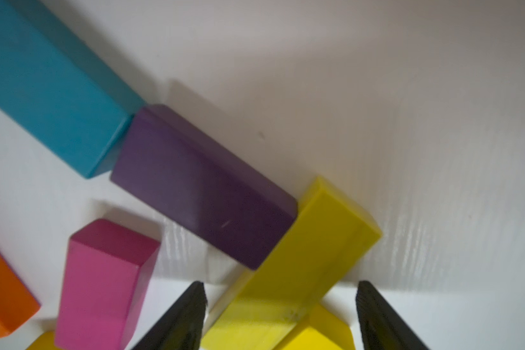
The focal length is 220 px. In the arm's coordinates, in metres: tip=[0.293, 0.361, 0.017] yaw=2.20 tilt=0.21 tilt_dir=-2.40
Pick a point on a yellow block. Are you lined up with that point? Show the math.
Yellow block: at (274, 295)
Where the gripper would land: (276, 298)
Offset right in the image ≈ -0.001 m
Offset up in the image ≈ 0.009 m
Image right, in the arm's axes = (cos(yaw), sin(yaw)) = (cos(2.20), sin(2.20)) = (-0.589, 0.808)
Image up, in the arm's axes = (-sin(yaw), cos(yaw)) = (-0.808, -0.589)
Move = offset right · image right + offset up · image up = -0.001 · (-0.589, 0.808) + 0.009 · (-0.808, -0.589) = (-0.007, -0.006) m
New position = tip + move = (0.293, 0.361) + (-0.007, -0.006) = (0.286, 0.355) m
Distance to move = √((-0.007)² + (-0.006)²) = 0.009 m
Lined up (within 0.02 m)? 0.009 < 0.02, so yes
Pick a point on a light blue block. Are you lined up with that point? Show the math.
Light blue block: at (39, 74)
Where the gripper would land: (276, 298)
Offset right in the image ≈ -0.072 m
Offset up in the image ≈ 0.085 m
Image right, in the arm's axes = (cos(yaw), sin(yaw)) = (cos(2.20), sin(2.20)) = (-0.589, 0.808)
Image up, in the arm's axes = (-sin(yaw), cos(yaw)) = (-0.808, -0.589)
Move = offset right · image right + offset up · image up = -0.072 · (-0.589, 0.808) + 0.085 · (-0.808, -0.589) = (-0.026, -0.108) m
New position = tip + move = (0.293, 0.361) + (-0.026, -0.108) = (0.267, 0.253) m
Distance to move = √((-0.026)² + (-0.108)²) = 0.111 m
Lined up (within 0.02 m)? 0.111 ≥ 0.02, so no
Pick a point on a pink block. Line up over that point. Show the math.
Pink block: at (112, 255)
Where the gripper would land: (276, 298)
Offset right in the image ≈ -0.065 m
Offset up in the image ≈ 0.023 m
Image right, in the arm's axes = (cos(yaw), sin(yaw)) = (cos(2.20), sin(2.20)) = (-0.589, 0.808)
Image up, in the arm's axes = (-sin(yaw), cos(yaw)) = (-0.808, -0.589)
Move = offset right · image right + offset up · image up = -0.065 · (-0.589, 0.808) + 0.023 · (-0.808, -0.589) = (0.020, -0.066) m
New position = tip + move = (0.293, 0.361) + (0.020, -0.066) = (0.313, 0.295) m
Distance to move = √(0.020² + (-0.066)²) = 0.069 m
Lined up already (within 0.02 m)? 0.069 ≥ 0.02, so no
